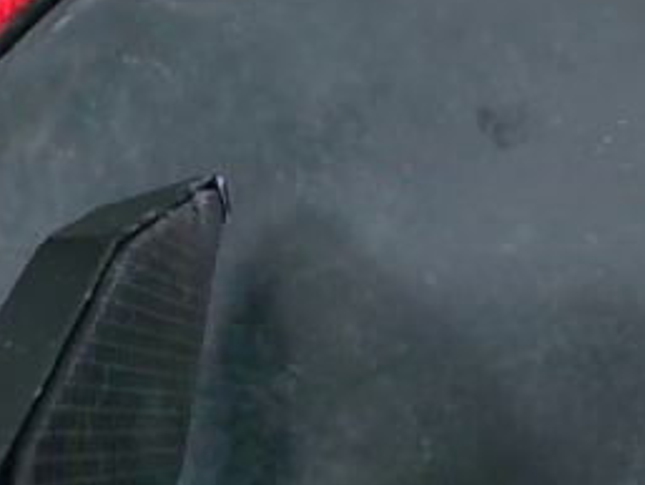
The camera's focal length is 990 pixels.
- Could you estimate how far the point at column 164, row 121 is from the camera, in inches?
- About 4.7in.
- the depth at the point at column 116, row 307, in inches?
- About 3.1in.
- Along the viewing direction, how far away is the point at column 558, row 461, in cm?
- About 9.9cm.
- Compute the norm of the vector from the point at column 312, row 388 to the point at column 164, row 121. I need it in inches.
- About 1.4in.
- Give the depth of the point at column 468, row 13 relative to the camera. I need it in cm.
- About 11.8cm.
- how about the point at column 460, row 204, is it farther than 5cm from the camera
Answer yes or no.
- Yes.
